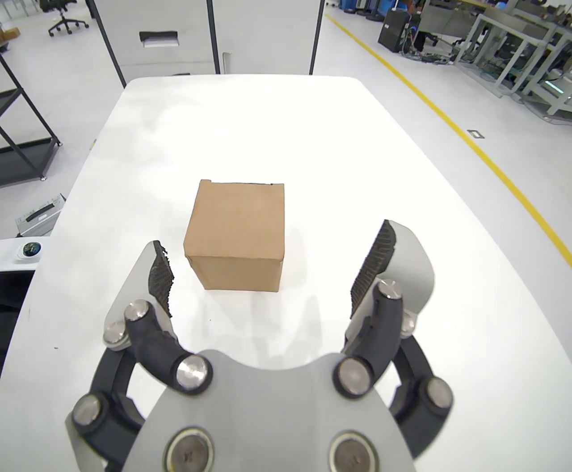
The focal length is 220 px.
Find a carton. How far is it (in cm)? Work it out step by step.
Position in the image: (237, 233)
Edges: (185, 233), (284, 238)
Size in pixels = √((284 − 185)² + (238 − 233)²) = 99 px
Physical size ≈ 7.9 cm
Depth = focal length × physical size ÷ size in pixels = 220 × 7.9 ÷ 99 = 17.6 cm
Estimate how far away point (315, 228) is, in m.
0.285
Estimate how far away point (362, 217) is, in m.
0.299
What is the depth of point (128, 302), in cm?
8.2
